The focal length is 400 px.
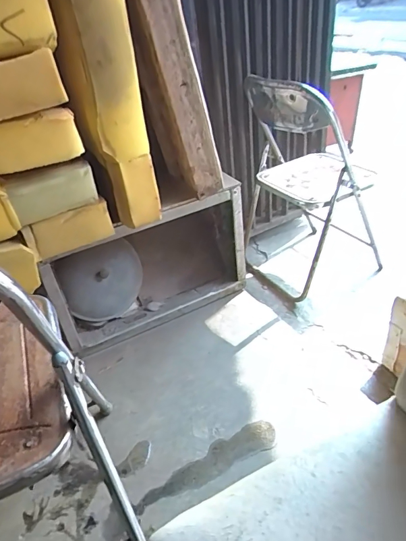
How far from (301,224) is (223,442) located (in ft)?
4.672

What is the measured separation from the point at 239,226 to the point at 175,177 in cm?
28.5

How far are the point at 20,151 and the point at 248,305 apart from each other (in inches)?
33.79

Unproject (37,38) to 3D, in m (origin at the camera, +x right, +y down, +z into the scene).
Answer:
(-0.310, -0.434, 0.741)

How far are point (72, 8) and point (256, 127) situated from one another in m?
1.017

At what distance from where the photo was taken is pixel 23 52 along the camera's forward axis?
74.1cm

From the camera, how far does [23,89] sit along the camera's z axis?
759 millimetres

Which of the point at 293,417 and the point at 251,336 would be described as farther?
the point at 251,336

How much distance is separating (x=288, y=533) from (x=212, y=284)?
3.027 feet

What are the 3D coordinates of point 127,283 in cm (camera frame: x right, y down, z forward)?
(-24.1, 4.2, 125.6)

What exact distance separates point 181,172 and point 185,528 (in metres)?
0.892

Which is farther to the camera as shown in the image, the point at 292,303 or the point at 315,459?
the point at 292,303

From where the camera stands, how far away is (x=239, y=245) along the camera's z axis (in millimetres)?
1350

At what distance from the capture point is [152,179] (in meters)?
1.012

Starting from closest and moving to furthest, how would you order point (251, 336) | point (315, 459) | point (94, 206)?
1. point (315, 459)
2. point (94, 206)
3. point (251, 336)

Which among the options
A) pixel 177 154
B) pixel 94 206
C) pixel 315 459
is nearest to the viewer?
pixel 315 459

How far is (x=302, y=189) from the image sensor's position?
1576 mm

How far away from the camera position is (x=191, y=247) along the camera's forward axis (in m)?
1.397

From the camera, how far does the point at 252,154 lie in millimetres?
1741

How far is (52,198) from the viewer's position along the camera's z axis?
91.8cm

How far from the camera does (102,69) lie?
0.844m

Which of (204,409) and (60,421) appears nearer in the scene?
(60,421)

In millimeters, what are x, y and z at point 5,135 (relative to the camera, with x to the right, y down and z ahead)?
(-394, -269, 788)
